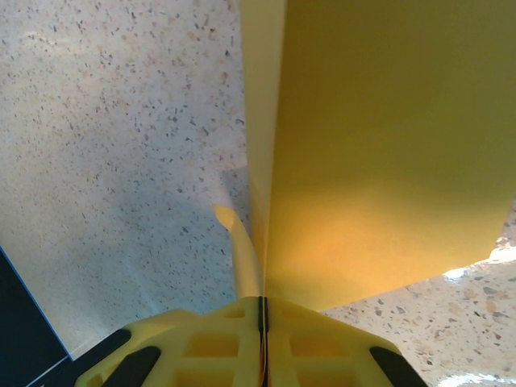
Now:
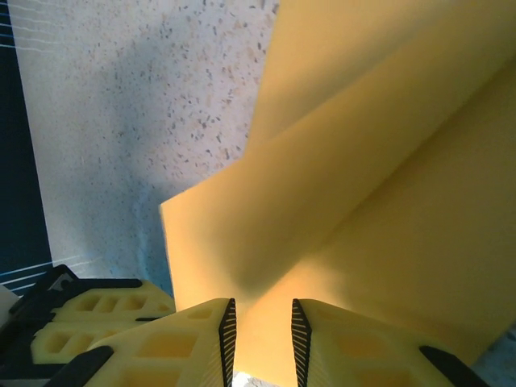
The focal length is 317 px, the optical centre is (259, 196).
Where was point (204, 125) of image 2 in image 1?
[174, 119]
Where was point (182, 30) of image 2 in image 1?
[122, 50]
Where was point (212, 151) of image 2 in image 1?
[191, 137]
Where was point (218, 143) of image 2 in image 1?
[193, 127]
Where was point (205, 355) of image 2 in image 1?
on the gripper
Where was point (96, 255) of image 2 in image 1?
[115, 311]
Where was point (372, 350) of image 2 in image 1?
on the gripper
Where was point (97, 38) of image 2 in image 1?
[37, 103]
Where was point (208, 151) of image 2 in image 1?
[187, 139]
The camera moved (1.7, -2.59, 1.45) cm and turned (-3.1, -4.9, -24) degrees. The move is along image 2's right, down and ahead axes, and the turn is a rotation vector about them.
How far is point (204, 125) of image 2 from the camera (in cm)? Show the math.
Match in image 1: (174, 119)
Lens distortion: small
Corrected for the turn = (174, 119) rotated by (3.1, 4.9, 24) degrees = (243, 80)
Parallax in y = 80 − 125 = -45 px
Pixels from centre = 80 − 196 = -116 px
Depth = (focal length × move down − pixels from centre × move ahead) ÷ parallax = (317 × (-2.59) − (-116) × 1.45) ÷ (-45) = (-821.03 − (-168.2)) ÷ (-45) = -652.83 ÷ (-45) = 14.5 cm
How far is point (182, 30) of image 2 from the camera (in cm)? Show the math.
Match in image 1: (122, 50)
Lens distortion: small
Corrected for the turn = (122, 50) rotated by (3.1, 4.9, 24) degrees = (223, -5)
Parallax in x = 223 − 182 = 41 px
Pixels from centre = 223 − 259 = -36 px
Depth = (focal length × move right − pixels from centre × move ahead) ÷ parallax = (317 × 1.7 − (-36) × 1.45) ÷ 41 = (538.9 − (-52.2)) ÷ 41 = 591.1 ÷ 41 = 14.4 cm
